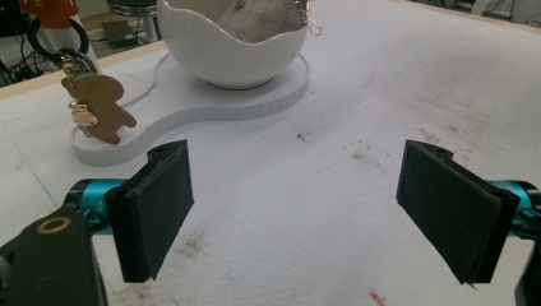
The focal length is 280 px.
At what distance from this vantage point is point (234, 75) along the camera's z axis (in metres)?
0.240

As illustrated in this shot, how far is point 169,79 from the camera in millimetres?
289

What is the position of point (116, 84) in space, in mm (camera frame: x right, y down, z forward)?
(-99, -44, 177)

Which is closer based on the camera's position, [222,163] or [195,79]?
[222,163]

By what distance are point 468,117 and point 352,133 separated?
0.432 ft

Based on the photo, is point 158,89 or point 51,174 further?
point 158,89

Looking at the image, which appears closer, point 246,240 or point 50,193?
point 246,240

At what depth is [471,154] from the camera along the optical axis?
237 millimetres

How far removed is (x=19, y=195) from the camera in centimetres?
18.9

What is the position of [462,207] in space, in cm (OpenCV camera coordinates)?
(5.2, 1.5, 7.4)

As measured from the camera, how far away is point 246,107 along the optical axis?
10.09 inches

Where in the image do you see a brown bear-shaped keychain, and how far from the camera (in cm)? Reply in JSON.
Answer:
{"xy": [97, 106], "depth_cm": 18.6}

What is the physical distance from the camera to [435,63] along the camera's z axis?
1.267ft

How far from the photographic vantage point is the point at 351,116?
0.274 meters

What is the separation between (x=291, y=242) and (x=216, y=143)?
0.361ft

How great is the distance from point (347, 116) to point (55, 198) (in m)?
0.249

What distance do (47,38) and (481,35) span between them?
0.608 m

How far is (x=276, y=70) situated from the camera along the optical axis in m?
0.254
